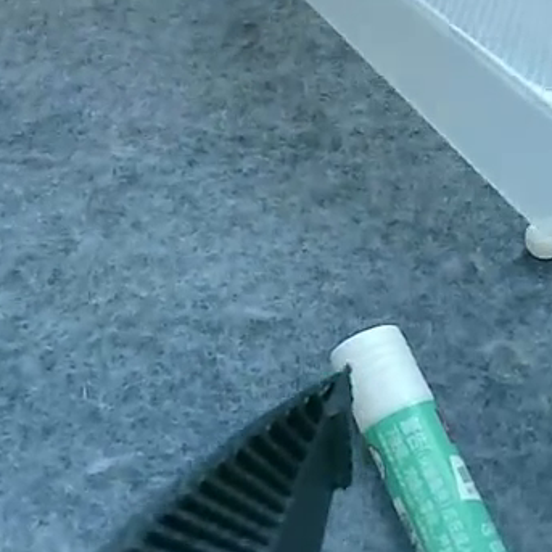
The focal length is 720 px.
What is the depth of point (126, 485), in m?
0.186
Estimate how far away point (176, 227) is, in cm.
21.5
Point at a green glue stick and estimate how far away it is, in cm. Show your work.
Location: (428, 499)
Endpoints: (401, 519), (473, 484)
Apparent size = sqrt((473 - 401)^2 + (519 - 484)^2) = 80 px
True size ≈ 1.9 cm
Depth = focal length * true size / apparent size = 720 * 1.9 / 80 = 17.1 cm
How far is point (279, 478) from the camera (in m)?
0.104
